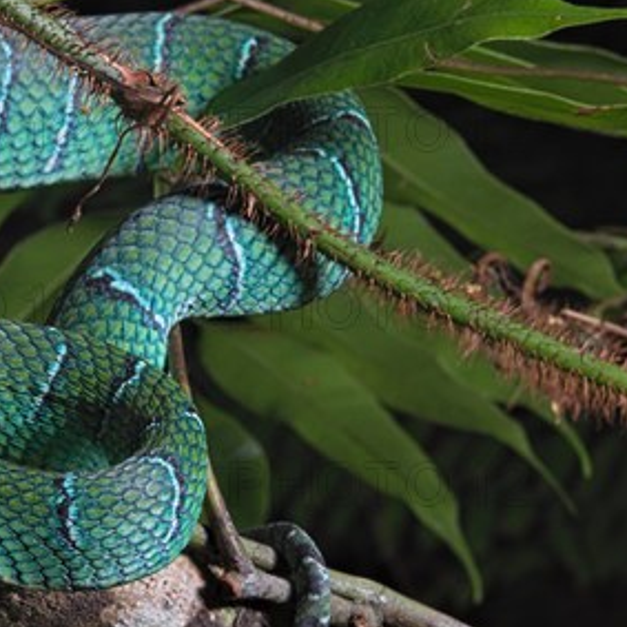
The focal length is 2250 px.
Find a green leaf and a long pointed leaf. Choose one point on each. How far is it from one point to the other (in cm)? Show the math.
Green leaf: at (413, 371), depth ≈ 45.7 cm
Long pointed leaf: at (477, 196), depth ≈ 44.8 cm
Gap across the image ≈ 3.6 cm
Depth gap = 45.7 − 44.8 = 0.9 cm
Distance = √(gap across the image² + depth gap²) = √(3.6² + 0.9²) = 3.7 cm
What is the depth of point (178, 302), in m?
0.43
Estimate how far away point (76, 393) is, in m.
0.39
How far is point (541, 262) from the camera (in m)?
0.44
